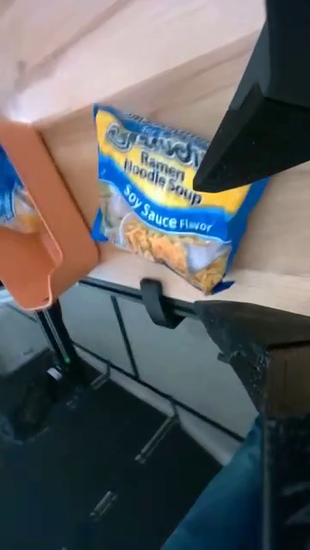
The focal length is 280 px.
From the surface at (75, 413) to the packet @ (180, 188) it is 2.83 m.
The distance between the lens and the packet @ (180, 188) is 0.18 m.
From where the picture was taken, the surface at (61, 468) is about 2.16 m away.
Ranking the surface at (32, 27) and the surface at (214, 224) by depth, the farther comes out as the surface at (32, 27).
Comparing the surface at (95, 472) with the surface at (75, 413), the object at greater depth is the surface at (75, 413).
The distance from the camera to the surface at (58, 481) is 2.08 m.
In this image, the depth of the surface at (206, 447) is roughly 2.13 m.
